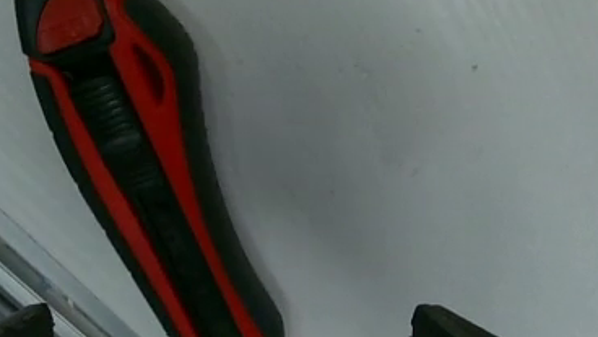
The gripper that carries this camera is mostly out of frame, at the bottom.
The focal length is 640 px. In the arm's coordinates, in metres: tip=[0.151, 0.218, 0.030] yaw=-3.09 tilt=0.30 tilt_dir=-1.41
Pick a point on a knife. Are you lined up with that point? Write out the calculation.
Knife: pixel (150, 192)
Where the gripper would land: (235, 233)
Error right in the image ≈ -0.021 m
Error up in the image ≈ 0.018 m
Image right, in the arm's axes = (cos(yaw), sin(yaw)) = (cos(-3.09), sin(-3.09)) = (-0.999, -0.052)
Image up, in the arm's axes = (-sin(yaw), cos(yaw)) = (0.052, -0.999)
Move = error right · image right + error up · image up = -0.021 · (-0.999, -0.052) + 0.018 · (0.052, -0.999) = (0.022, -0.017) m
Goal = tip + move = (0.151, 0.218) + (0.022, -0.017) = (0.173, 0.201) m
Distance to move = √(0.022² + (-0.017)²) = 0.028 m
Lined up (within 0.02 m)? 0.028 ≥ 0.02, so no
